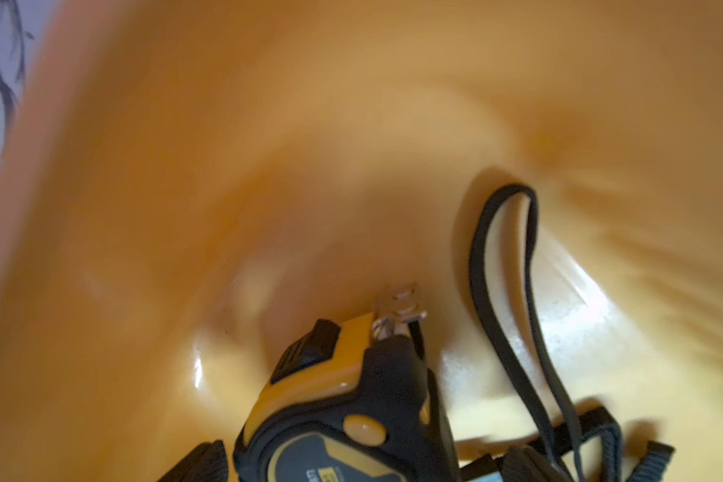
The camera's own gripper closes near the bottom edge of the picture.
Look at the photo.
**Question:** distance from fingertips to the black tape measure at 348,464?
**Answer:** about 0.7 in

